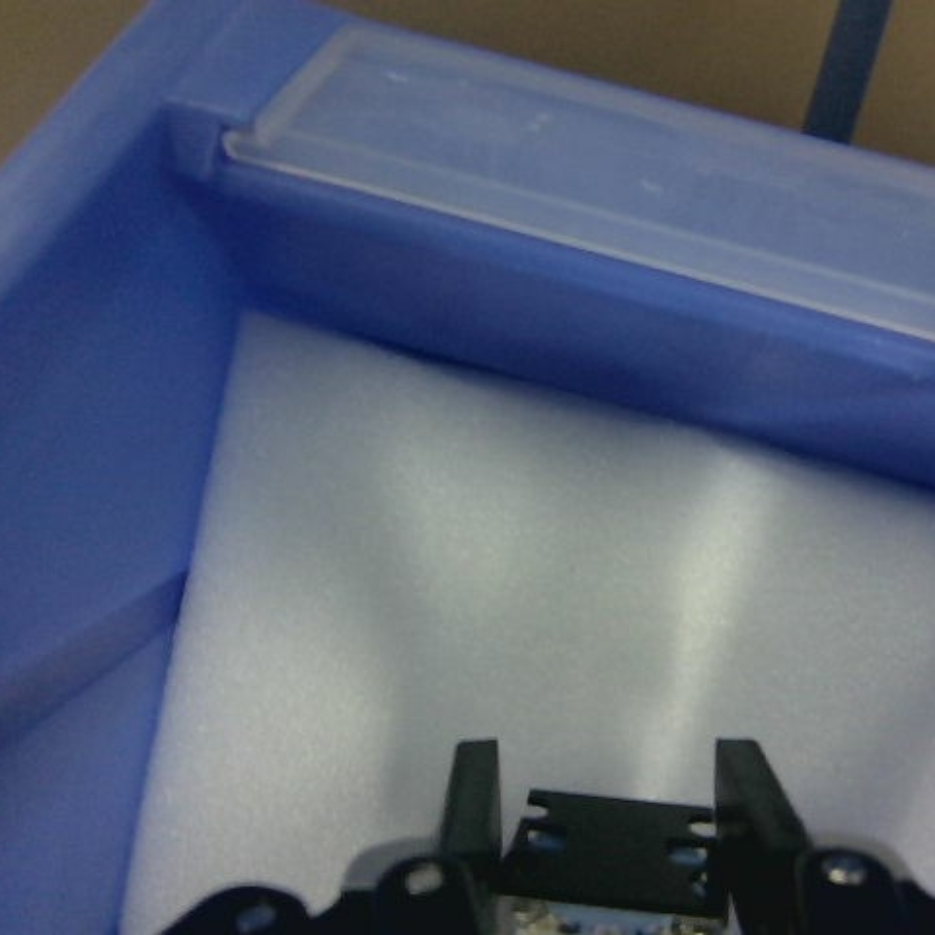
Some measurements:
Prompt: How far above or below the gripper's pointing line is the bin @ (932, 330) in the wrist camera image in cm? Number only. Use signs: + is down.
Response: -8.1

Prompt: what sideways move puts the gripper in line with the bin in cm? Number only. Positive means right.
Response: +4.3

